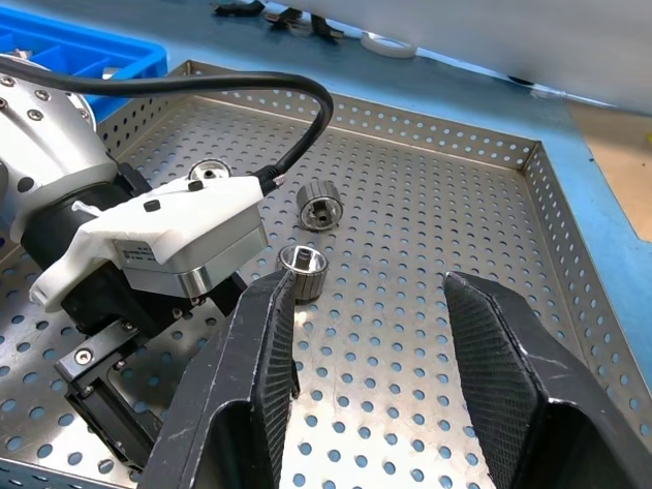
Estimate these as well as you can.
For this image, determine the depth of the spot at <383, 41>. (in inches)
26.9in or so.
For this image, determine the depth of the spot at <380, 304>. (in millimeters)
Its depth is about 275mm.
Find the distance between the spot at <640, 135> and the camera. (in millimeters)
Estimated at 552mm.
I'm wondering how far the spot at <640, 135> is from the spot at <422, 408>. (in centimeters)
It's about 55.3cm.
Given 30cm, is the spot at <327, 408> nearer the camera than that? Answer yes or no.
Yes.
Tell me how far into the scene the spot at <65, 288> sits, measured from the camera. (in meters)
Its depth is about 0.151m.
